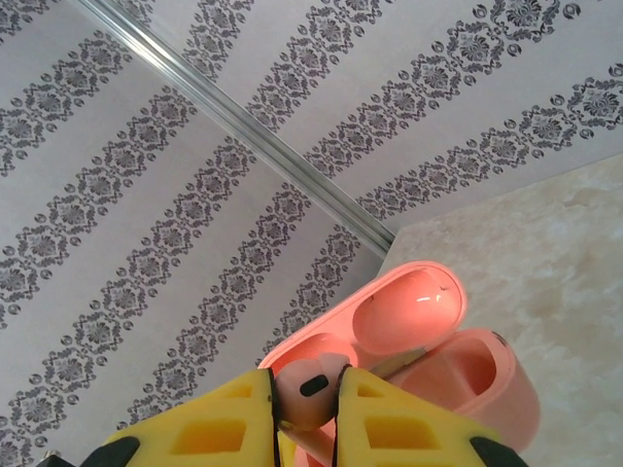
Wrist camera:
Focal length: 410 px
1. What's the 3D distance the surface at (414, 208) to the surface at (349, 320)?
Options: 65.8 centimeters | 43.5 centimeters
65.8 centimeters
2. Compute the depth of the surface at (349, 320) in camera coordinates.
Options: 21.8 centimeters | 10.2 centimeters
10.2 centimeters
3. Quick check: how far is the surface at (61, 448) from the surface at (238, 110)?
Options: 31.4 centimeters | 59.1 centimeters
59.1 centimeters
4. From this vantage point, how far off is the surface at (170, 446)?
Options: 11.6 centimeters | 6.2 centimeters
6.2 centimeters
